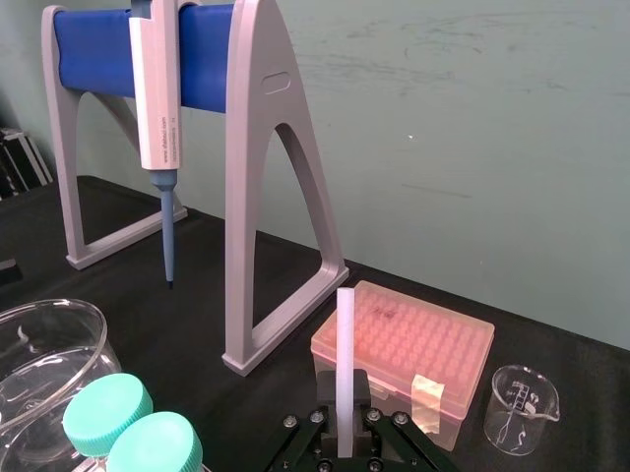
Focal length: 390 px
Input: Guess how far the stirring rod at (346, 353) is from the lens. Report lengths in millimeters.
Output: 152 millimeters
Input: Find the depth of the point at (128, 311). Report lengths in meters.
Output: 0.405 meters
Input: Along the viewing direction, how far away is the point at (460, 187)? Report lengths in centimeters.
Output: 62.9 centimeters
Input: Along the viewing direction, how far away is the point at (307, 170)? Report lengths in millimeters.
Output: 328 millimeters
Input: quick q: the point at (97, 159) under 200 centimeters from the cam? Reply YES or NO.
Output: YES
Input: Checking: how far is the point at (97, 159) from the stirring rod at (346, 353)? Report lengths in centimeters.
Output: 133.0 centimeters
